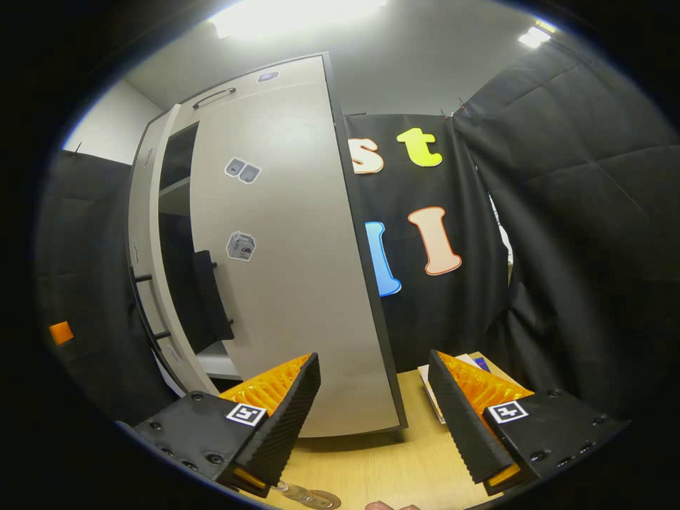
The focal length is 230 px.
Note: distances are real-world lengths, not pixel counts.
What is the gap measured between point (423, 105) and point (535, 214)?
0.941 meters

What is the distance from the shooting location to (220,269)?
0.288 meters

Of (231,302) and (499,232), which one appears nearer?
(231,302)

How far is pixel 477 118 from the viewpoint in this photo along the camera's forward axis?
699 millimetres

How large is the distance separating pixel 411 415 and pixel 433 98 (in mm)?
1700

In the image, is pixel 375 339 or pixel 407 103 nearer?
pixel 375 339

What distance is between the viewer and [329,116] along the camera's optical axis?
294mm

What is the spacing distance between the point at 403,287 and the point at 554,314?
60.2 centimetres

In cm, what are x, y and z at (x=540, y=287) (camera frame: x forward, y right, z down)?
(56.9, 72.5, 13.5)

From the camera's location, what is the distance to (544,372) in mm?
474

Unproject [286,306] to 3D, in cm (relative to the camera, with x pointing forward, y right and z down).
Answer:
(29.6, -7.5, 7.9)

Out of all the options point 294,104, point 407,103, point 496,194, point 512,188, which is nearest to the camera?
point 294,104

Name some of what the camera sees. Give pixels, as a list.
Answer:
- table (385, 467)
- bottle (304, 494)

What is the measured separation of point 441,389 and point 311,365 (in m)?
0.084

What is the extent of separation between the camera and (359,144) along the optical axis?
887 mm

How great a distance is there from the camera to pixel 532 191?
531 mm

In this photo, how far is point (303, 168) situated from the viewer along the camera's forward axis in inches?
11.57

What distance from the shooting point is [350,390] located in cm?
30.4
